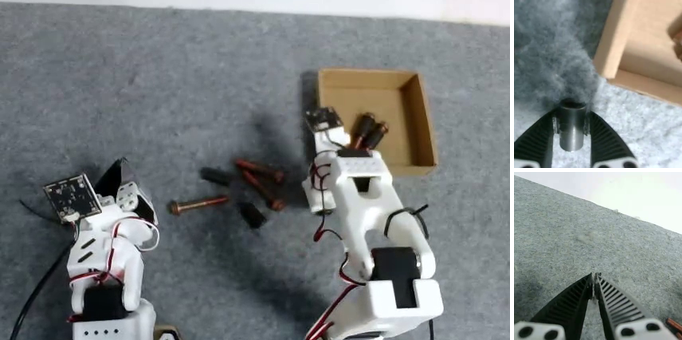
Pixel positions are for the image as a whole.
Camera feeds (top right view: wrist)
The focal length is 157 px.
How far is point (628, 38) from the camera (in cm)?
9.7
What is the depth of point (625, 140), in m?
0.124
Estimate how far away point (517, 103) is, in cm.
11.4
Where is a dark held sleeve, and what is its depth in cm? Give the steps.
Pixel: (570, 136)
Opposite edges: (571, 100), (571, 151)
Apparent size = 151 - 100 = 51 px
Real size ~ 3.4 cm
Distance from the camera = focal length * real size / apparent size = 157 * 3.4 / 51 = 10.5 cm
